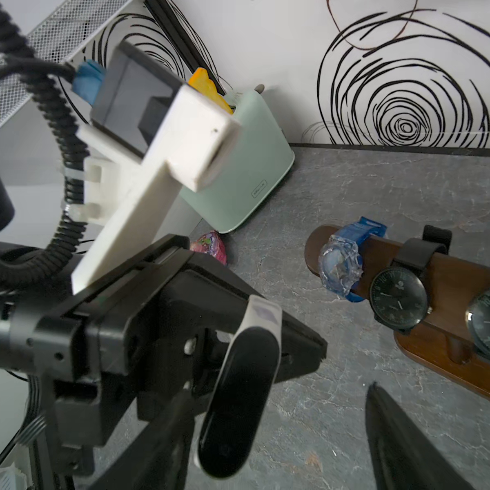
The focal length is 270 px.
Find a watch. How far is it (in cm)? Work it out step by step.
Pixel: (239, 390)
Edge pixels: (217, 380), (267, 398)
Size in the image = √((267 - 217)² + (398 - 380)²) = 53 px
Real size ≈ 1.8 cm
Distance = focal length × real size / size in the image = 270 × 1.8 / 53 = 9.2 cm
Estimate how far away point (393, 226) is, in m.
0.403
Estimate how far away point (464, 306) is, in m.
0.169
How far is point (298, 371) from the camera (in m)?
0.137
